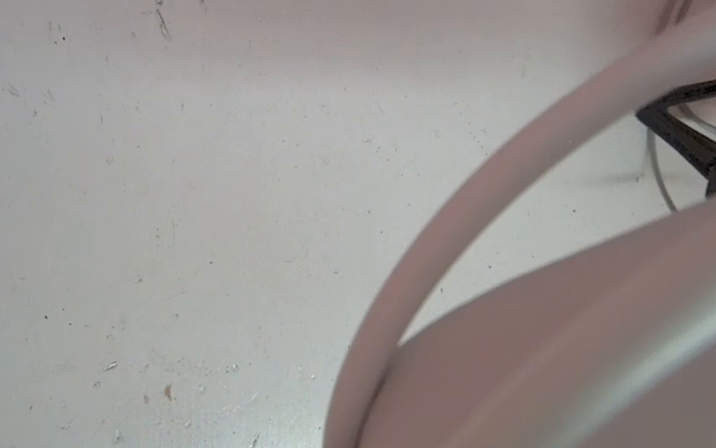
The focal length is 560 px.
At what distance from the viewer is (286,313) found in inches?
13.45

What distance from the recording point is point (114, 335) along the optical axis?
0.317 metres

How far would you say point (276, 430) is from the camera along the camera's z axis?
345mm

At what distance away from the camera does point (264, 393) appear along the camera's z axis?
34.2cm

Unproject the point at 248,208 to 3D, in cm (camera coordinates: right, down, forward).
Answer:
(-6.6, -0.9, 33.1)

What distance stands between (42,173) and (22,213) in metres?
0.023

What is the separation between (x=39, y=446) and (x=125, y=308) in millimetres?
83

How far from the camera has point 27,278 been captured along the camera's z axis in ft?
0.993

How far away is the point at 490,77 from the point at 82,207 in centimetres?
25.9

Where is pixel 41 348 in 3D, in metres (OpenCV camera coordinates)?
(-0.175, 0.064, 0.307)

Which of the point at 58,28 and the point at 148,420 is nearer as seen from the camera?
the point at 58,28

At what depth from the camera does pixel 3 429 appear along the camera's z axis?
306 mm

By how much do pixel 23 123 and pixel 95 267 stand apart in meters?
0.083

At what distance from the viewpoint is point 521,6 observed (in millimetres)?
367

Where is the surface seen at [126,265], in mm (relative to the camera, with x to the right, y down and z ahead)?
(-132, 21, 316)

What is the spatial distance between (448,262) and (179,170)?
0.851ft

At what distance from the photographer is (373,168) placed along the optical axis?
349 mm

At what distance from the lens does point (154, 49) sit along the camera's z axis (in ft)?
1.019

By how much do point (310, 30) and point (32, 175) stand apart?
17.5 centimetres
